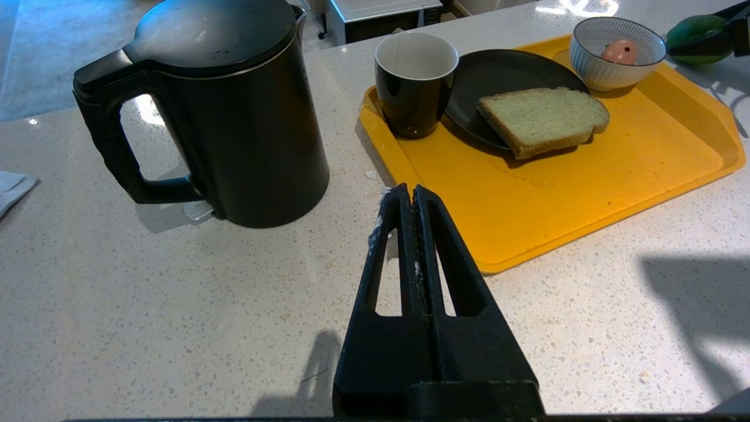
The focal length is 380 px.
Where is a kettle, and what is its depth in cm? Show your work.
Position in the image: (234, 112)
Edges: (90, 133), (312, 99)
Apparent span = sqrt((312 - 90)^2 + (133 - 99)^2) = 225 px
Physical span ≈ 16.8 cm
Depth = focal length * physical span / apparent span = 380 * 16.8 / 225 = 28.4 cm
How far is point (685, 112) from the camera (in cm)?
49.2
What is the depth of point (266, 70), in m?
0.27
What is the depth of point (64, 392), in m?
0.31
